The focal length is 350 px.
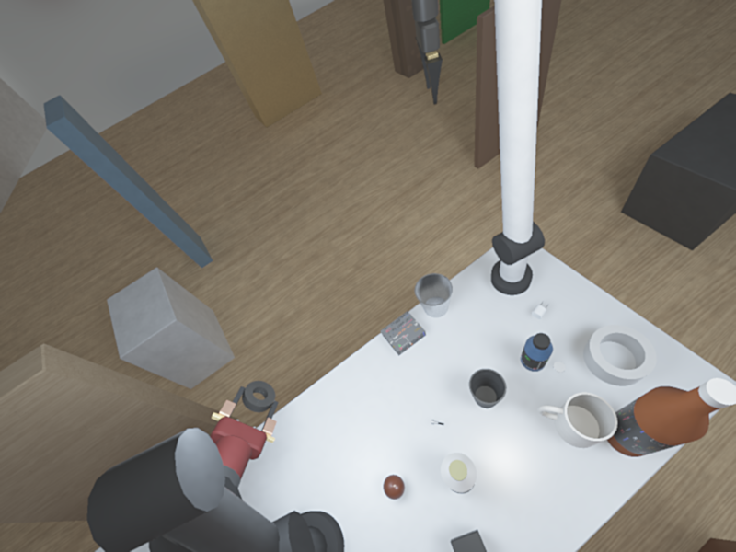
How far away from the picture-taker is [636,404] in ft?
1.788

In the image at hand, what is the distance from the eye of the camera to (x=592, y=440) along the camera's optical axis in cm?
58.7

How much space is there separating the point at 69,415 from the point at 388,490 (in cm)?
91.8

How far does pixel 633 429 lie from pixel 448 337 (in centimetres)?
37.2

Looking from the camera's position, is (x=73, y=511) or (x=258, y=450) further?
(x=73, y=511)

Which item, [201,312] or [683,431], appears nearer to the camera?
[683,431]

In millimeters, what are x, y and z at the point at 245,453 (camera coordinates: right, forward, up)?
(-213, 614, -307)

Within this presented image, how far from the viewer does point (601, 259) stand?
1.669 metres

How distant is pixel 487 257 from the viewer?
3.040 feet

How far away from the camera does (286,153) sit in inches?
107.06

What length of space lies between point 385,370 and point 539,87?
1.975 meters

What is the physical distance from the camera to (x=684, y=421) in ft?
1.531

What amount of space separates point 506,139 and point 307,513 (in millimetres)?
760

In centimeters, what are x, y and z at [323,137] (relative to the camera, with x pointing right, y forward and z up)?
(-34.3, 271.8, 106.4)

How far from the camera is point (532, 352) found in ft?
2.262

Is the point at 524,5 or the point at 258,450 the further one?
the point at 258,450

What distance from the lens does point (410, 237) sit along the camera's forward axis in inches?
78.76
